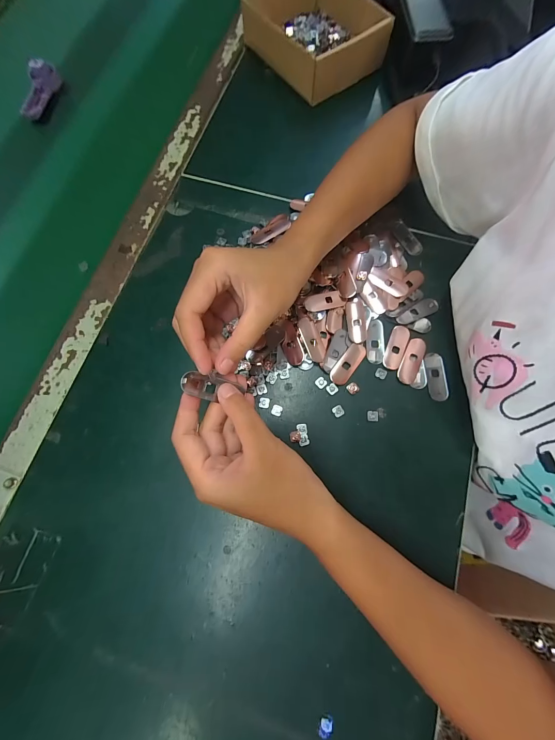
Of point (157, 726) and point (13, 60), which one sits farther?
point (13, 60)

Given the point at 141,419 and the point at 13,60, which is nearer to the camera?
the point at 141,419

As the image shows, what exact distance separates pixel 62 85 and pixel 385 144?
490 mm

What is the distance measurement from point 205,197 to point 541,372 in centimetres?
38.8

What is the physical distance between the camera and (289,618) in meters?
0.252

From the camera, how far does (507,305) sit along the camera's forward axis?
23.0 cm

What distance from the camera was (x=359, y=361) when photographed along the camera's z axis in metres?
0.309

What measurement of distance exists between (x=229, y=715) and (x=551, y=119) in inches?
18.69

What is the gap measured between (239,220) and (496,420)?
339 millimetres

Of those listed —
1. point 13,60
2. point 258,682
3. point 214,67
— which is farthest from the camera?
point 13,60

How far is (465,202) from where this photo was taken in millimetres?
286

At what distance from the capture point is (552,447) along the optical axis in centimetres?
21.9

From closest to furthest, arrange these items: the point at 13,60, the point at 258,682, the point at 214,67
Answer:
the point at 258,682
the point at 214,67
the point at 13,60

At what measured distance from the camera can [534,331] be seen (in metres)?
0.211

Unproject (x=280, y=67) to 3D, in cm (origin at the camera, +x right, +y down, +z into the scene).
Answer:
(0.4, -41.2, 41.0)

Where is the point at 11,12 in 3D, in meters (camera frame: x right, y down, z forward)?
(-0.444, -0.597, 0.502)

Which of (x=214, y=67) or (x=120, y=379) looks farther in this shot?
(x=214, y=67)

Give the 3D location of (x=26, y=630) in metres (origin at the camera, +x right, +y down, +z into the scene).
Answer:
(-0.210, 0.218, 0.251)

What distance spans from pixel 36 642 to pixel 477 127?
54.2 centimetres

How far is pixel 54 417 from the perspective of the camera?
0.303 metres

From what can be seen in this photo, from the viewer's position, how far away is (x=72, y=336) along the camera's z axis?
329mm

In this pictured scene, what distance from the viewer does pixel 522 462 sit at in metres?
0.238

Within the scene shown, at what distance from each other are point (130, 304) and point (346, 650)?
381 mm
